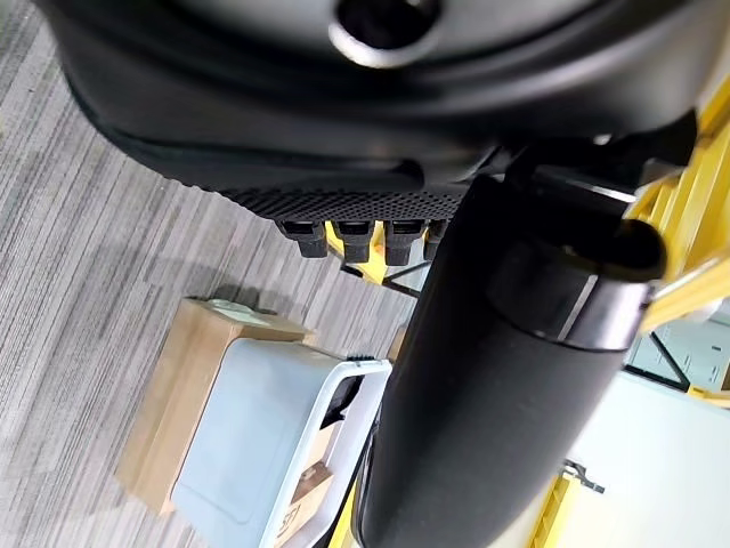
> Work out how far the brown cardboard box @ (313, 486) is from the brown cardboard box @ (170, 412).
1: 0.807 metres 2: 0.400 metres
2
